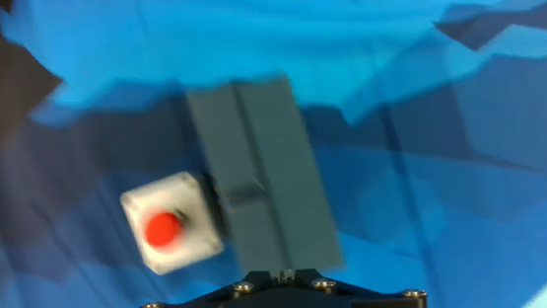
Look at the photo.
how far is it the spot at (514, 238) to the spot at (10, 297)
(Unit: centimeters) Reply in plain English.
54.0cm or so.
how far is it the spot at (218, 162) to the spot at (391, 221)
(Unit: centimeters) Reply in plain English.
22.2cm or so.
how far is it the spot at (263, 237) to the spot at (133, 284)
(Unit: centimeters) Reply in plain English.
23.3cm or so.
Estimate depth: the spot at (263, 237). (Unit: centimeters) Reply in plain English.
31.7cm, roughly.
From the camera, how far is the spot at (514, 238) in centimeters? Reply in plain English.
Approximately 44.2cm.
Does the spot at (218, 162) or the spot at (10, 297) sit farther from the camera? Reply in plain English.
The spot at (10, 297) lies farther out.
